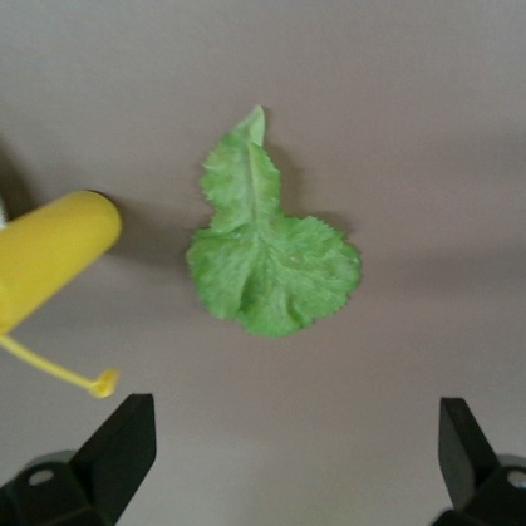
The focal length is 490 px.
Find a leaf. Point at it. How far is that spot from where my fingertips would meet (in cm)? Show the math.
Where the fingertips would meet: pixel (301, 408), depth ≈ 16.4 cm
Leaf: pixel (270, 270), depth ≈ 35.6 cm
Ahead = object depth - fingertip depth = 35.6 - 16.4 = 19.2 cm
Right of the fingertips ≈ -3.5 cm
Down from the fingertips ≈ -3.1 cm
Straight-line distance = √(ahead² + right² + down²) = √(19.2² + (-3.5)² + (-3.1)²) = 19.8 cm
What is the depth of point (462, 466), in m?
0.121
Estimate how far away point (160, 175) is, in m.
0.349
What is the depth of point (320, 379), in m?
0.407
